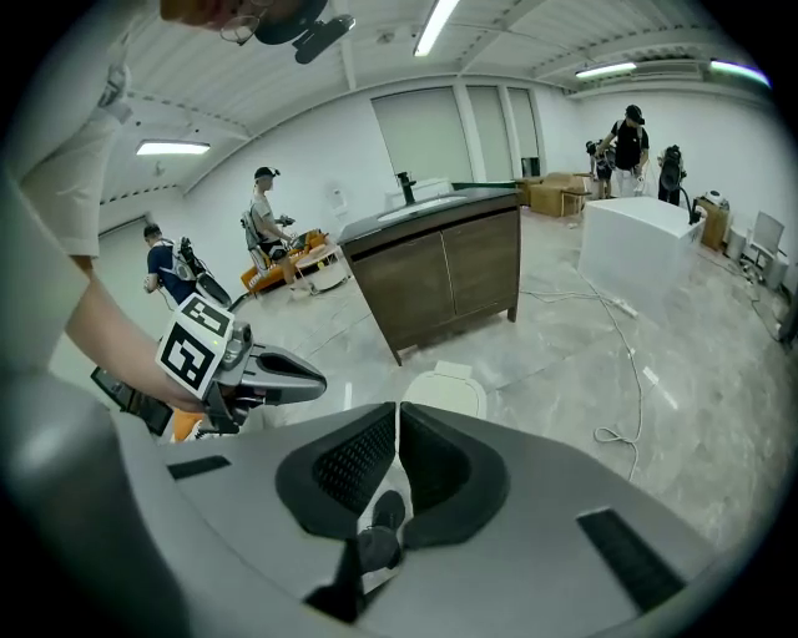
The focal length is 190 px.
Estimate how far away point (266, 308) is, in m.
2.543
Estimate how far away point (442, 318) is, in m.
0.947
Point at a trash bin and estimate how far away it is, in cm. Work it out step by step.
Position in the image: (445, 388)
Opposite edges: (414, 378), (485, 394)
Span in pixels = √((485 - 414)² + (394 - 378)²) = 73 px
Actual span ≈ 19.9 cm
Distance from the camera = focal length × actual span / span in pixels = 190 × 19.9 / 73 = 51.8 cm
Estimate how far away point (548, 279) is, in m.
1.269
